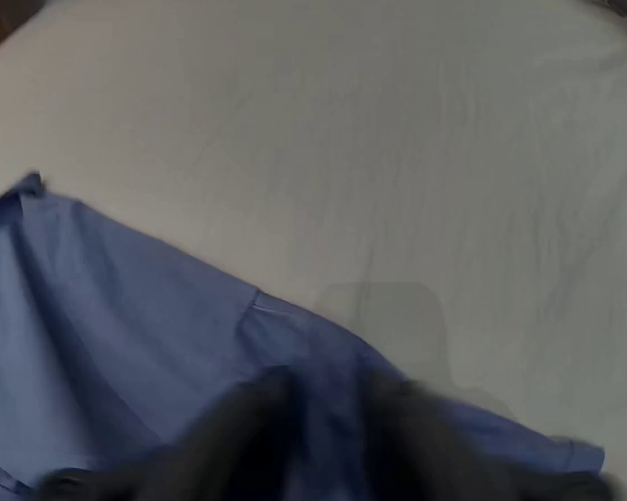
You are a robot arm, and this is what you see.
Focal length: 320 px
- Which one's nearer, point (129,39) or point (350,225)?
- point (350,225)
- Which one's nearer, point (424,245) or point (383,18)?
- point (424,245)
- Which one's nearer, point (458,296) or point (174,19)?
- point (458,296)
